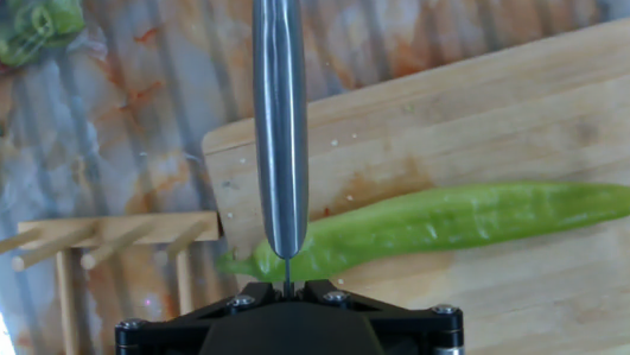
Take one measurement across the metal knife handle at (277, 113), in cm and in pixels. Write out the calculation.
Actual span ≈ 1.5 cm
Endpoints: (256, 114), (305, 112)
Span in pixels = √((305 − 256)² + (114 − 112)²) = 49 px
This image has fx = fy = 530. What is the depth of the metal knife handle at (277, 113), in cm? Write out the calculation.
Distance from the camera = focal length × actual span ÷ span in pixels = 530 × 1.5 ÷ 49 = 16.2 cm
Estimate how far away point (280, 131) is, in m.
0.15
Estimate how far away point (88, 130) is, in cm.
42.7
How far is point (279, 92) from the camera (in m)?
0.15
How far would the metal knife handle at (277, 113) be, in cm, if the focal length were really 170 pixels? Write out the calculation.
Distance from the camera = focal length × actual span ÷ span in pixels = 170 × 1.5 ÷ 49 = 5.2 cm
